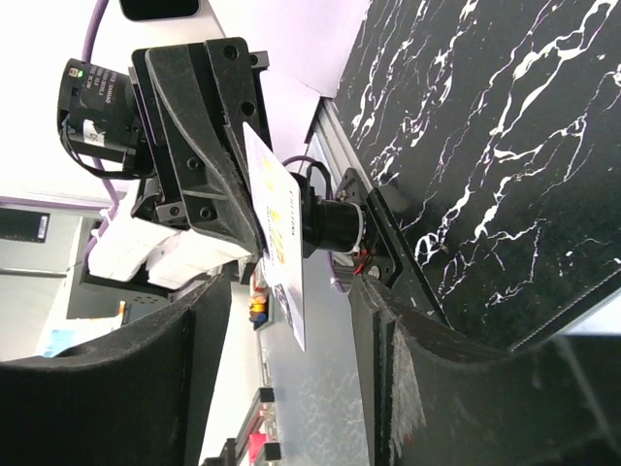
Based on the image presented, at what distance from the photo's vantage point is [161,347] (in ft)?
0.248

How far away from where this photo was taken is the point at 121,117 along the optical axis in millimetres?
260

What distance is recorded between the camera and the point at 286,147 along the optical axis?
0.736m

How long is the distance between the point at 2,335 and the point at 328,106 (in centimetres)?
297.1

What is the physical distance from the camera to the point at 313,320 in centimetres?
61.1

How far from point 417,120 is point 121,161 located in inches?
11.25

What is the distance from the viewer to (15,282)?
107.04 inches

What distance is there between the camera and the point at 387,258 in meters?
0.414

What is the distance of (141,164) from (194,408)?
0.241m

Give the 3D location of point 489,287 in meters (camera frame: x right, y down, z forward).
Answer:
(0.134, 0.038, 0.285)

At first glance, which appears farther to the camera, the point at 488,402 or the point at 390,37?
the point at 390,37

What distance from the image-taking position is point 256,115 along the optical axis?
0.645 ft

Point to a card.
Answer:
(275,233)

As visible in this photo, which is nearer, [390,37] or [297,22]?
[390,37]

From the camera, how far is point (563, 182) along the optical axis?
23.9 centimetres

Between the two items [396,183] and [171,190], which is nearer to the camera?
[171,190]

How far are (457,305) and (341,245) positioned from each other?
0.564ft

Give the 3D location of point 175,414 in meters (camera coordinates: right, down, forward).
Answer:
(-0.028, 0.037, 0.079)
